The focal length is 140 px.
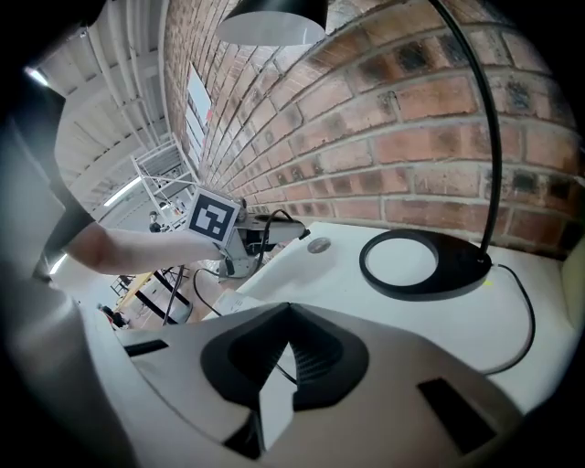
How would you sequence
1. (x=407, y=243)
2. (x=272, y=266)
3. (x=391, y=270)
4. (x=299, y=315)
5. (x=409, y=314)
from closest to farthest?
(x=299, y=315)
(x=409, y=314)
(x=391, y=270)
(x=407, y=243)
(x=272, y=266)

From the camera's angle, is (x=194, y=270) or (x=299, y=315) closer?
(x=299, y=315)

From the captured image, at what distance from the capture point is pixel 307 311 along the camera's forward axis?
95 millimetres

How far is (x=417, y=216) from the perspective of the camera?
0.20 metres

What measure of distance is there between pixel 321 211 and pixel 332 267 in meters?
0.19

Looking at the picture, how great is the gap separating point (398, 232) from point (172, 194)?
244.4 centimetres

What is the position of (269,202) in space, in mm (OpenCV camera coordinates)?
(-97, -130, 577)

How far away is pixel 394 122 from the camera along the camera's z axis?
0.14 metres

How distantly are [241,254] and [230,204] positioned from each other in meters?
0.08

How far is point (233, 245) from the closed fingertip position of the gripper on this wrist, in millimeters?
118

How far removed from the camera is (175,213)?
56.31 inches

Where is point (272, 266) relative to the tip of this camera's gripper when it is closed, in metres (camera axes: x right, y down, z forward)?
(-0.040, 0.029, 0.223)

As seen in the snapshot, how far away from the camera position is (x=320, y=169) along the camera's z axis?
0.30 m

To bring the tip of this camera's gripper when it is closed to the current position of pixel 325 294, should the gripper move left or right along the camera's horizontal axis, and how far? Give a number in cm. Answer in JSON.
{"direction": "right", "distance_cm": 6.1}

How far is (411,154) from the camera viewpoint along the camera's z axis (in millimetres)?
155

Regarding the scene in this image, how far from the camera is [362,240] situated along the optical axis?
272 mm

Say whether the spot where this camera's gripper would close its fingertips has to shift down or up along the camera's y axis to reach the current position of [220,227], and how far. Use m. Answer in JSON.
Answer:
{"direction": "up", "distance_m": 0.061}

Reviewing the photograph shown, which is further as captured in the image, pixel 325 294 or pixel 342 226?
pixel 342 226

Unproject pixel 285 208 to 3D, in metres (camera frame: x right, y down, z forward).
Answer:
(-0.024, -0.091, 0.514)

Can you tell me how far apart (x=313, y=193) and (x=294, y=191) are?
73 mm

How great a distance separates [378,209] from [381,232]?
0.161ft

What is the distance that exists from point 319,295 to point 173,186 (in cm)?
210.0

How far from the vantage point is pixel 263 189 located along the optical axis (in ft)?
1.79

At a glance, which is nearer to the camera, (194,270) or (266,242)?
(266,242)

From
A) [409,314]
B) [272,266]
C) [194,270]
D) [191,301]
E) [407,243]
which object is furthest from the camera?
[194,270]

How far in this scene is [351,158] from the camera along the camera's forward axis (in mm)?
234

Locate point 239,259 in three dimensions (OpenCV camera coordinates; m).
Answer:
(-0.084, 0.043, 0.214)
